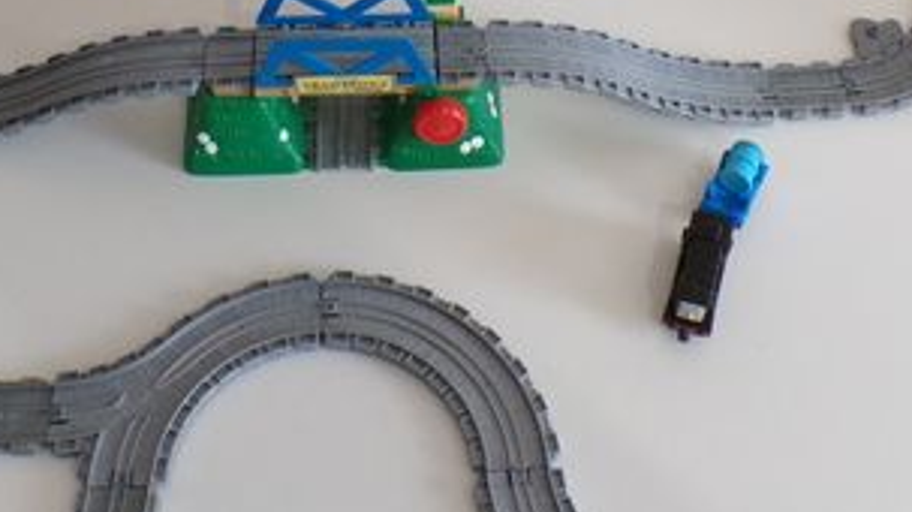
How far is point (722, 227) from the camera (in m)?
0.898
